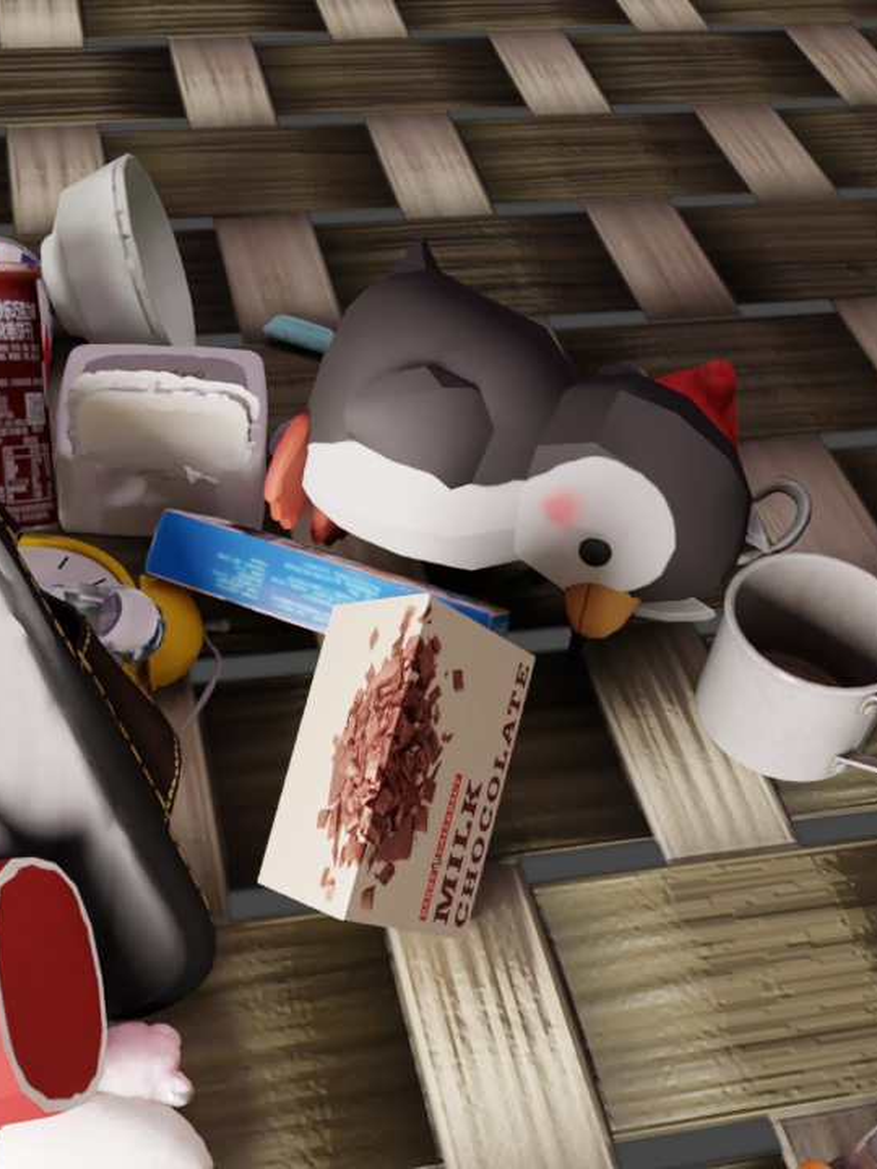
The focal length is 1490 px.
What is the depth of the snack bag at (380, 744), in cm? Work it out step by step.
Edges: (437, 598), (354, 922)
Physical size across the line of sight ≈ 11.7 cm
Size in pixels = sqrt((437 - 354)^2 + (922 - 598)^2) = 334 px
Depth = focal length * physical size / size in pixels = 1490 * 11.7 / 334 = 52.2 cm
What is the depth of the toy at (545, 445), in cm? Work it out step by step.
Edges: (317, 371), (760, 546)
Physical size across the line of sight ≈ 20.1 cm
Size in pixels = sqrt((760 - 317)^2 + (546 - 371)^2) = 476 px
Depth = focal length * physical size / size in pixels = 1490 * 20.1 / 476 = 62.9 cm
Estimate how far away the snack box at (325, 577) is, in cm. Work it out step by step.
Edges: (157, 522), (502, 634)
Physical size across the line of sight ≈ 16.5 cm
Size in pixels = sqrt((502 - 157)^2 + (634 - 522)^2) = 363 px
Depth = focal length * physical size / size in pixels = 1490 * 16.5 / 363 = 67.7 cm
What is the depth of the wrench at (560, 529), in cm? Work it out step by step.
Edges: (270, 513), (809, 510)
Physical size across the line of sight ≈ 26.1 cm
Size in pixels = sqrt((809 - 270)^2 + (513 - 510)^2) = 539 px
Depth = focal length * physical size / size in pixels = 1490 * 26.1 / 539 = 72.2 cm
